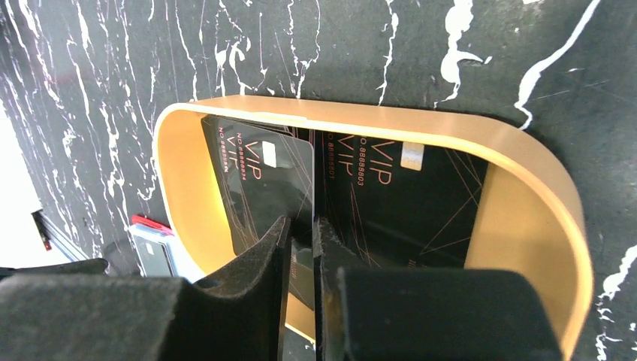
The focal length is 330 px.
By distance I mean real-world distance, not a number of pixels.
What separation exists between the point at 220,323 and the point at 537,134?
112mm

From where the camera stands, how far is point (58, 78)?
340mm

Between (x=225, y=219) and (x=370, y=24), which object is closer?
(x=370, y=24)

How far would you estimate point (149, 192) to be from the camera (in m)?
0.299

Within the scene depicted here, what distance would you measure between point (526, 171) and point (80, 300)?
84 millimetres

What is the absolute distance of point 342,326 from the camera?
0.100 ft

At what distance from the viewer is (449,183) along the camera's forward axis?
0.124 m

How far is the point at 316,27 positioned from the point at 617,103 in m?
0.110

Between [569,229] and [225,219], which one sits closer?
[569,229]

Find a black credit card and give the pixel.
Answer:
(256, 181)

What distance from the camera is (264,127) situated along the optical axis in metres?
0.150

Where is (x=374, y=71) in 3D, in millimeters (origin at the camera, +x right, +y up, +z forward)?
(23, 46, 133)

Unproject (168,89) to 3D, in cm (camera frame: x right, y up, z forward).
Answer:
(-10.4, 6.6, 22.5)

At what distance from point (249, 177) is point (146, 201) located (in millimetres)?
192

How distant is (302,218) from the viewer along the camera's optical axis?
155 mm

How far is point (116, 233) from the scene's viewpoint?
39.8cm

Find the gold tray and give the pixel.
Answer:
[541,195]

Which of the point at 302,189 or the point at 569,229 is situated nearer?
the point at 569,229

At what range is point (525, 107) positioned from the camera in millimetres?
106
